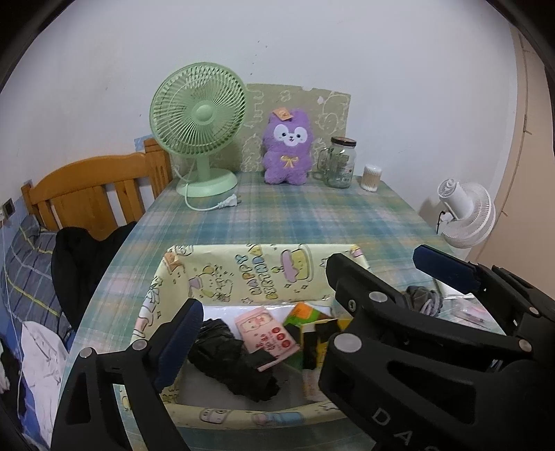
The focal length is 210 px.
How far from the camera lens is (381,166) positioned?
2.227 ft

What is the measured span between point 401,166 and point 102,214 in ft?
3.906

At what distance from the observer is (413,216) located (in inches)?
19.47

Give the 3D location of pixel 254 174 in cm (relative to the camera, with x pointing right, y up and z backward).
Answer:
(-7.8, 21.0, -63.3)

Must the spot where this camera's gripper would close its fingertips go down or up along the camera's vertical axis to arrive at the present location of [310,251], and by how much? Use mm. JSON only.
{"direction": "up", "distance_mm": 26}

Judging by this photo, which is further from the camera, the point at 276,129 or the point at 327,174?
the point at 327,174

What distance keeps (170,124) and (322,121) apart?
0.447m

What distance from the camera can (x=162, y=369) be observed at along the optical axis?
0.199ft

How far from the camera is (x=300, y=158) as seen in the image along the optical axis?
1.795 ft

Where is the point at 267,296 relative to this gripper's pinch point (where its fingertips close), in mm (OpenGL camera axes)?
(-14, -26, -107)

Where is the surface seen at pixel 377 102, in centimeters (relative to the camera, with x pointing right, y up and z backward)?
(31.9, 45.9, -53.5)

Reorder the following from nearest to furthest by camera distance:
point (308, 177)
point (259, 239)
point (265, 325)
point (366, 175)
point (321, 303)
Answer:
point (265, 325) → point (321, 303) → point (259, 239) → point (366, 175) → point (308, 177)

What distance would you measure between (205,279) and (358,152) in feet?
2.131

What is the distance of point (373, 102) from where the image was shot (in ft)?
1.755

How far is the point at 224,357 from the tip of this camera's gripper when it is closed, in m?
0.086

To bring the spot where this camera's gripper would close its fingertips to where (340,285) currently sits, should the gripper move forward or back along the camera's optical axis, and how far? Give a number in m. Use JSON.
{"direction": "back", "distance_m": 0.040}

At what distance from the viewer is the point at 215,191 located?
517 mm

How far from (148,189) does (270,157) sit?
1.458 ft

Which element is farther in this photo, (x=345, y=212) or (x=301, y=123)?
(x=301, y=123)

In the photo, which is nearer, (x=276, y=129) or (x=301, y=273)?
(x=301, y=273)

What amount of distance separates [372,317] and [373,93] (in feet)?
2.398

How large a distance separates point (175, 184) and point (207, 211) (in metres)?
0.221

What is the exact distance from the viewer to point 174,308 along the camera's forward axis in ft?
0.600

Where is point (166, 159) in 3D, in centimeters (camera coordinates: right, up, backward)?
(-35.3, 26.1, -56.2)

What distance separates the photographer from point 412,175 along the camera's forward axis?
706 mm

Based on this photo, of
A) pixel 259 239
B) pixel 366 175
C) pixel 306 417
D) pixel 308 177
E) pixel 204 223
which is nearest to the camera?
pixel 306 417

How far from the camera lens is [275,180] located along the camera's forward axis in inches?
22.41
